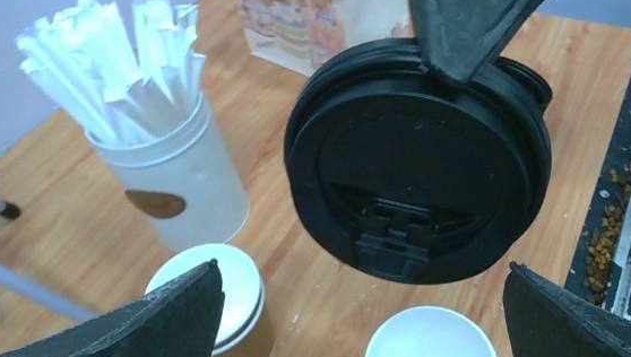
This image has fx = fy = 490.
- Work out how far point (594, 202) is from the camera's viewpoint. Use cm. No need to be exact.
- ~49 cm
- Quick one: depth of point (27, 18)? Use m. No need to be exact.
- ~0.69 m
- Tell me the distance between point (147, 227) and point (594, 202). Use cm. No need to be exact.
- ~49 cm
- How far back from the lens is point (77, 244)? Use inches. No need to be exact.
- ~22 in
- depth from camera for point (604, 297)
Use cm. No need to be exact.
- ~41 cm
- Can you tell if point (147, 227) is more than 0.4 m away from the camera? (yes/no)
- yes
